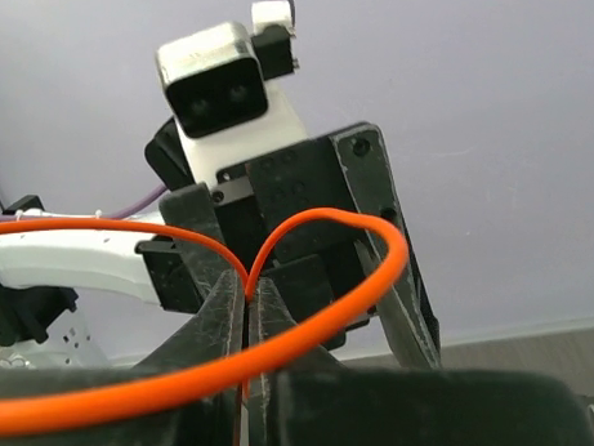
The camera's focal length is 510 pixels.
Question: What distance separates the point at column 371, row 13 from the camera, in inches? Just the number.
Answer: 25.2

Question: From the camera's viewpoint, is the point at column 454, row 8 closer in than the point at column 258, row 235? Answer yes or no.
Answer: No

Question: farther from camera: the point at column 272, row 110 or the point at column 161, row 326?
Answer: point at column 161, row 326

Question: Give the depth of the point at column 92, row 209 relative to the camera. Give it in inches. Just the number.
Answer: 31.4

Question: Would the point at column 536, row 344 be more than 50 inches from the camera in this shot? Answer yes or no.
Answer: No

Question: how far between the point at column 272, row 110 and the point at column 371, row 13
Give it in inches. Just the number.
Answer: 18.2

